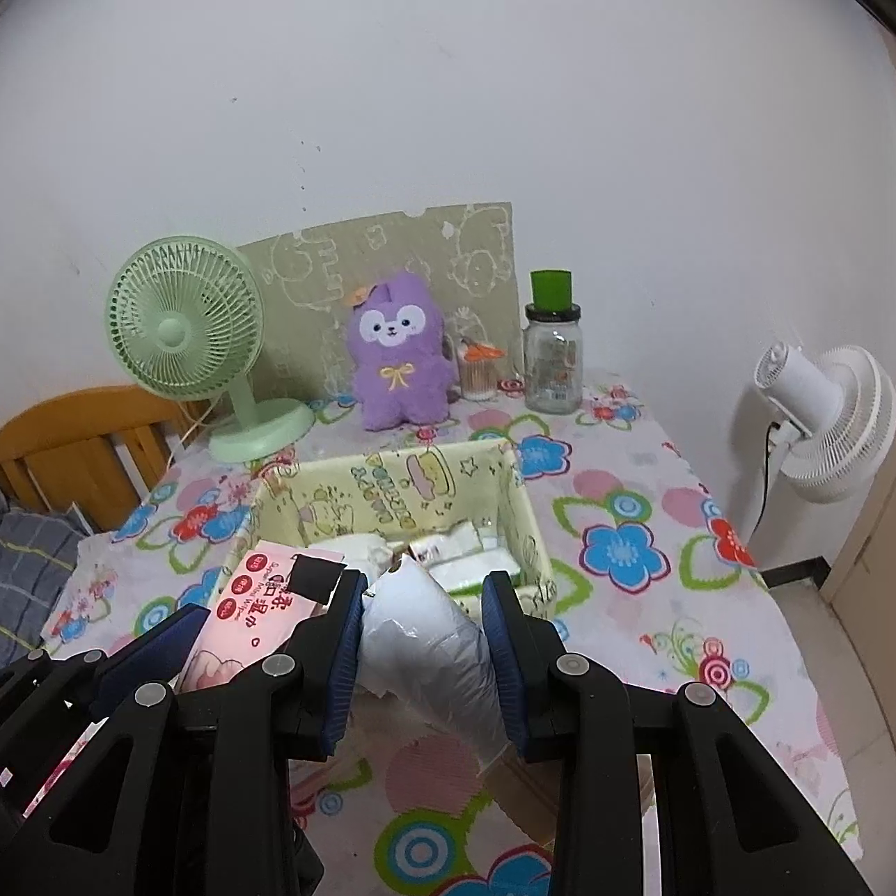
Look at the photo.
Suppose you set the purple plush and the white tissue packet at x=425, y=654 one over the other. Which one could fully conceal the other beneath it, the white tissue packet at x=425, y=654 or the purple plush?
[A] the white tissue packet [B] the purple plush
B
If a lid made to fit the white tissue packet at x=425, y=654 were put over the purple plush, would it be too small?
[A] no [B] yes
B
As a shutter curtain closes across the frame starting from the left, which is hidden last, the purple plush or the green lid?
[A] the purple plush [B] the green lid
B
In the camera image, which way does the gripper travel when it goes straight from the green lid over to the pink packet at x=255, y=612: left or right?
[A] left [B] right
A
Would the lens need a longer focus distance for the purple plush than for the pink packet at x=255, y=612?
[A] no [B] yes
B
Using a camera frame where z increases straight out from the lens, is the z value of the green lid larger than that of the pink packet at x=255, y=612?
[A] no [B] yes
B
